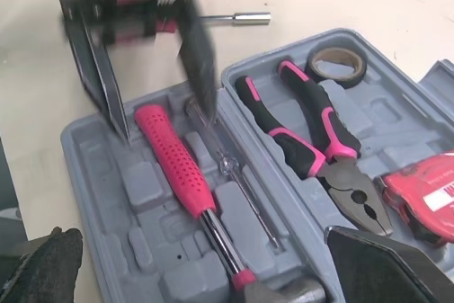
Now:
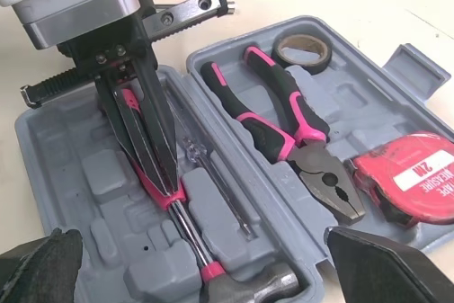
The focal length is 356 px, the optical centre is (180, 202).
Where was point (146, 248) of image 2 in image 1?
[179, 257]
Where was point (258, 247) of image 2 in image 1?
[286, 261]
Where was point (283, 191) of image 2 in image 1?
[312, 206]
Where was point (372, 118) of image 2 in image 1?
[405, 134]
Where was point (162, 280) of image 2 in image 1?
[193, 288]
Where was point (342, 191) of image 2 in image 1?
[371, 209]
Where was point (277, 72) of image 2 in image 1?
[310, 87]
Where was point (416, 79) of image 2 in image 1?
[453, 96]
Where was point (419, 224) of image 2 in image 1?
[447, 244]
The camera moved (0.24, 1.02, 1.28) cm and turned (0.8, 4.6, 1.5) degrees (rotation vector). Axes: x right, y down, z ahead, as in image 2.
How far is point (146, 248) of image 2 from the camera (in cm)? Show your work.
In image 1: (179, 257)
Lens distortion: small
Corrected for the turn = (179, 257) rotated by (-0.8, -4.6, -1.5) degrees = (152, 263)
Disparity in y = 263 - 248 = 15 px
Pixels from centre = 263 - 202 = 61 px
Depth = (focal length · move down - pixels from centre · move ahead) / disparity = (356 · 1.02 - 61 · 1.28) / 15 = (363.12 - 78.08) / 15 = 285.04 / 15 = 19.0 cm
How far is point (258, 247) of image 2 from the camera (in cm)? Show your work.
In image 1: (286, 261)
Lens distortion: small
Corrected for the turn = (286, 261) rotated by (-0.8, -4.6, -1.5) degrees = (257, 262)
Disparity in y = 262 - 247 = 15 px
Pixels from centre = 262 - 202 = 60 px
Depth = (focal length · move down - pixels from centre · move ahead) / disparity = (356 · 1.02 - 60 · 1.28) / 15 = (363.12 - 76.8) / 15 = 286.32 / 15 = 19.1 cm
